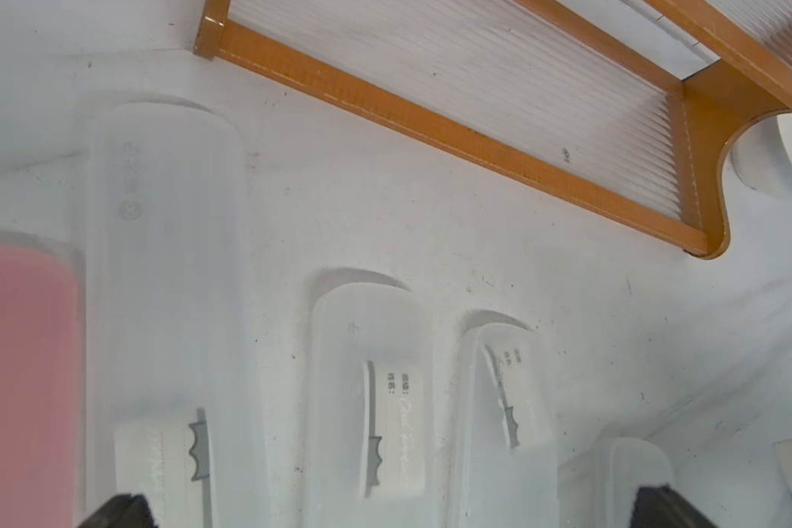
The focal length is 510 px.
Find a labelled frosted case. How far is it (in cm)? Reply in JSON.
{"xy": [174, 408], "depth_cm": 24.3}
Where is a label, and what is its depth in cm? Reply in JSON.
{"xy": [395, 436], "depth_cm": 29.9}
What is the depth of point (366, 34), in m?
0.36
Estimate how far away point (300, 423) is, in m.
0.27
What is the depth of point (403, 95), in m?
0.36
